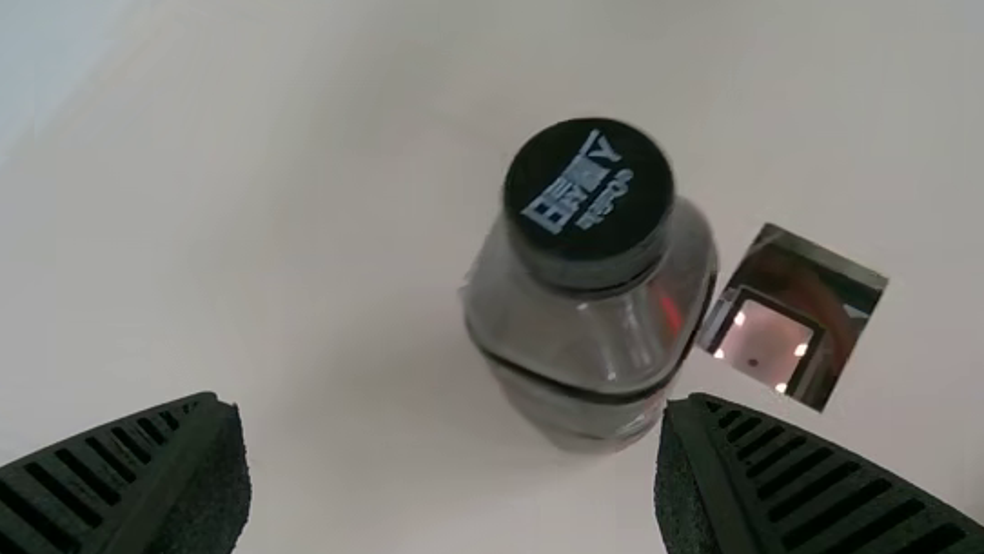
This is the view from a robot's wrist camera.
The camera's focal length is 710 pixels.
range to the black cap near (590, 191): 6 in
